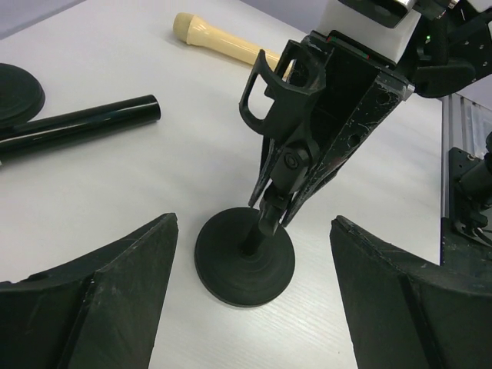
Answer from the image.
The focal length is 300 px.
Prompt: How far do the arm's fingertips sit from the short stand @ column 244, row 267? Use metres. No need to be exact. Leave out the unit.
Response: 0.19

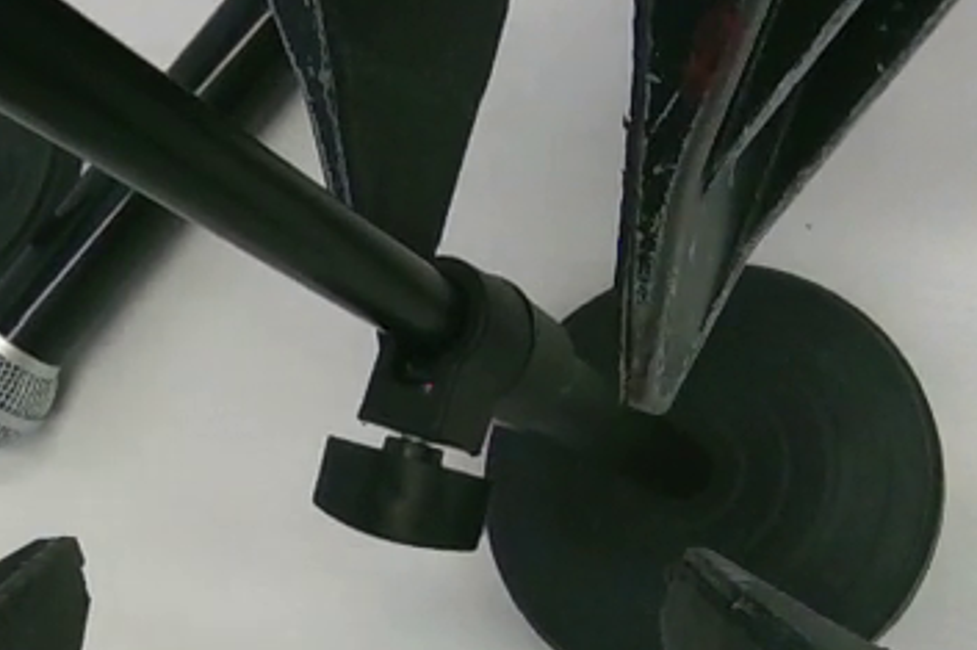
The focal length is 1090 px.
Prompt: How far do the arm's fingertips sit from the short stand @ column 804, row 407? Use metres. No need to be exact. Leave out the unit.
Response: 0.16

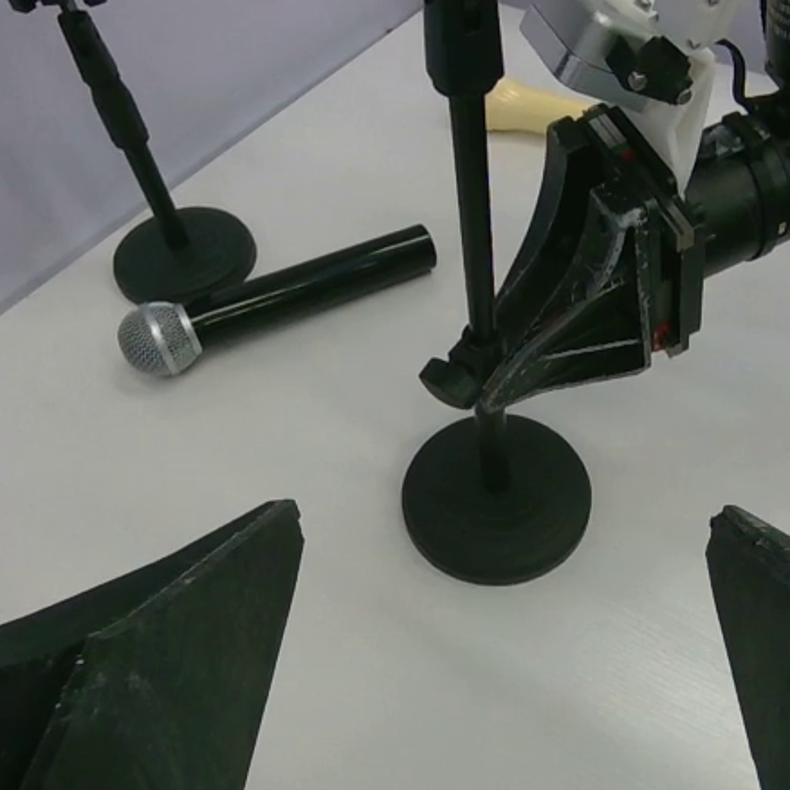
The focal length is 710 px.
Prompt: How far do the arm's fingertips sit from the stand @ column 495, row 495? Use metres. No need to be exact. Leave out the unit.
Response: 0.27

